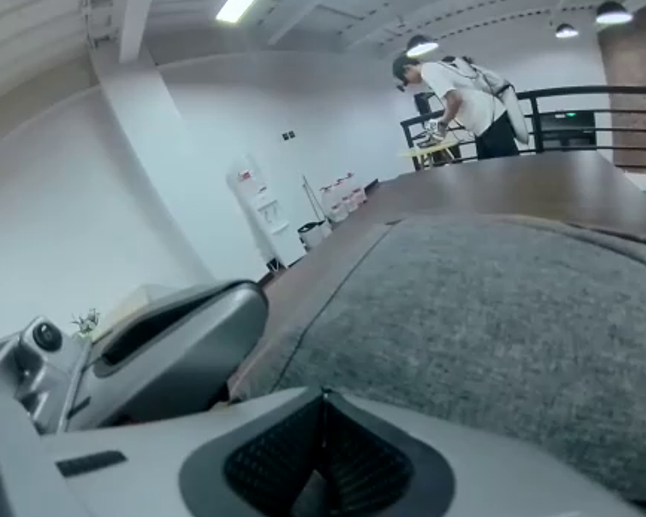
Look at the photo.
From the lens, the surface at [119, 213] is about 163.8 cm away.
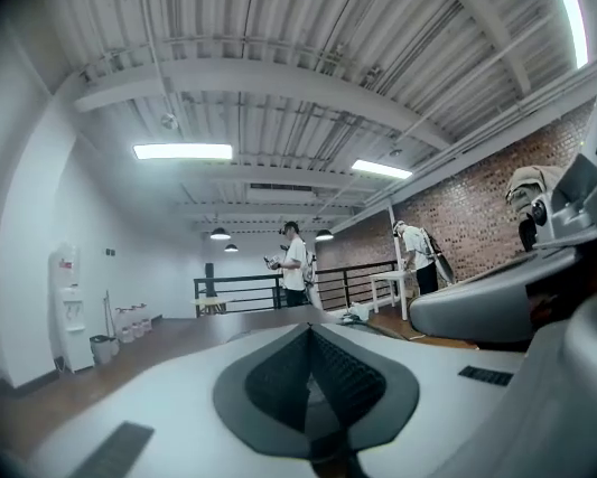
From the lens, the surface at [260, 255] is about 557.3 cm away.
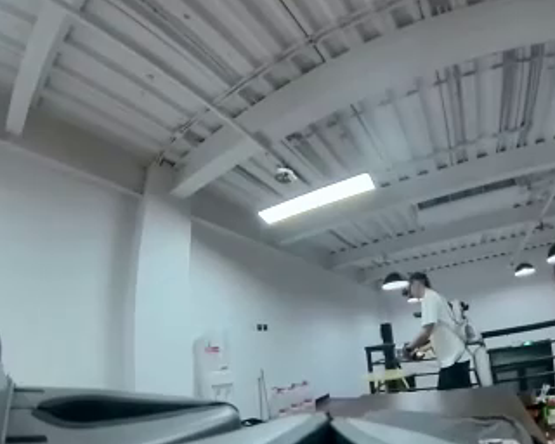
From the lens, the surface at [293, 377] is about 341.9 cm away.
